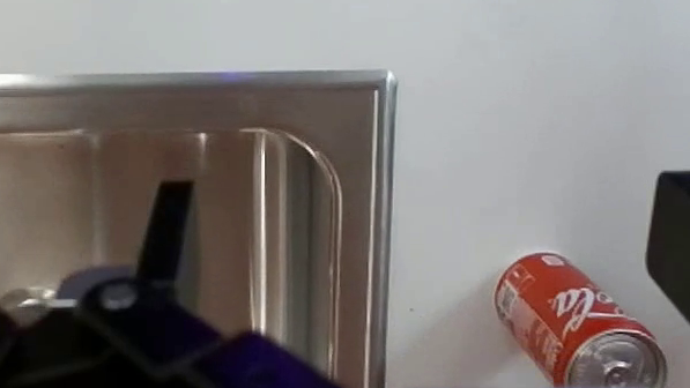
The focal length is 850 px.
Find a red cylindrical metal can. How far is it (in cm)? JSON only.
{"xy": [594, 350], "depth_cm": 42.8}
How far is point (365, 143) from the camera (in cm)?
49.8
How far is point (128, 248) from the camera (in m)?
0.625
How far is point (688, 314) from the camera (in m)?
0.148
